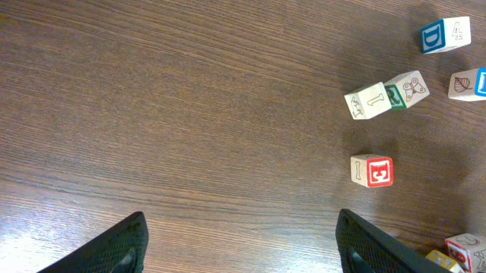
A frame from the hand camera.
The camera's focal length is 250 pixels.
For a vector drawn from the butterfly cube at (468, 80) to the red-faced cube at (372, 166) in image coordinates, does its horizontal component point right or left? Left.
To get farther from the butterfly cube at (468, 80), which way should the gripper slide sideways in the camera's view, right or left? Left.
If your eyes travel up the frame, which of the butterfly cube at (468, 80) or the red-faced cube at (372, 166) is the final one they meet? The butterfly cube.
